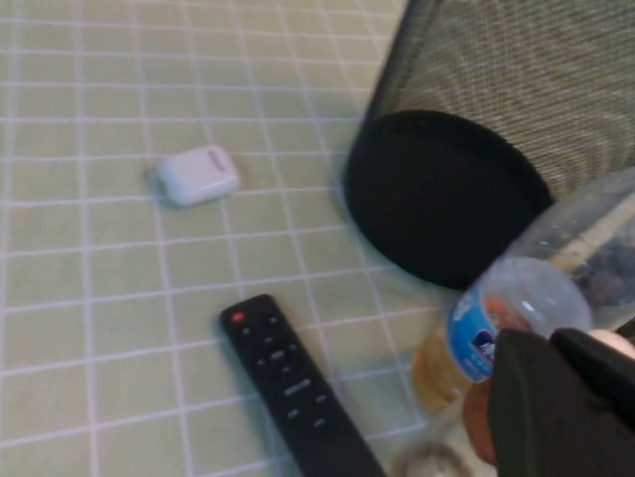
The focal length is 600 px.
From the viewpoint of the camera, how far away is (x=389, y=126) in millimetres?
532

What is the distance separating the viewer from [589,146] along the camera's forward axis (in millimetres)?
520

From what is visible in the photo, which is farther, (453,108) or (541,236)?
(453,108)

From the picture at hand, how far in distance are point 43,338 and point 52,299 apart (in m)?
0.027

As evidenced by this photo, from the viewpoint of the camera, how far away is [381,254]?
0.459 metres

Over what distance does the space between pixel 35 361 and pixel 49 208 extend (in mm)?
115

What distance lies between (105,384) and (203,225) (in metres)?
0.135

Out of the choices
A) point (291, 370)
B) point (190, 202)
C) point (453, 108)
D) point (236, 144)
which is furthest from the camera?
point (453, 108)

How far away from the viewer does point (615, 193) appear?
0.250 meters

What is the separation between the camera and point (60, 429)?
13.03 inches

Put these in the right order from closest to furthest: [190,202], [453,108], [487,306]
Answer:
[487,306] < [190,202] < [453,108]

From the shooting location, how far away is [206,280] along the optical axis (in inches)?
16.09

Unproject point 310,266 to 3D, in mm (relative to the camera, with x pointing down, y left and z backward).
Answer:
(15, 2, -436)

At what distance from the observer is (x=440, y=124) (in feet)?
1.806

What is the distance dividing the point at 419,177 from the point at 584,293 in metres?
0.249

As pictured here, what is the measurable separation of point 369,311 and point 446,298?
0.213 feet

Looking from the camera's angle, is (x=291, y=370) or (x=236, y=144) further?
(x=236, y=144)

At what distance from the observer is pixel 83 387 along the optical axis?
1.141 feet

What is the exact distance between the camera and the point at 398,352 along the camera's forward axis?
41.0cm

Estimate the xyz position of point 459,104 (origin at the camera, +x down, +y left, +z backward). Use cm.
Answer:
(-12.9, -13.3, -54.6)

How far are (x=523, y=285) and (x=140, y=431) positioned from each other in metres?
0.222

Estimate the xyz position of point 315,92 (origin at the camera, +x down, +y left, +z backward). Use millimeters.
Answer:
(-143, -2, -557)

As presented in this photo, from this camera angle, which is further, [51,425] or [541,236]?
[51,425]
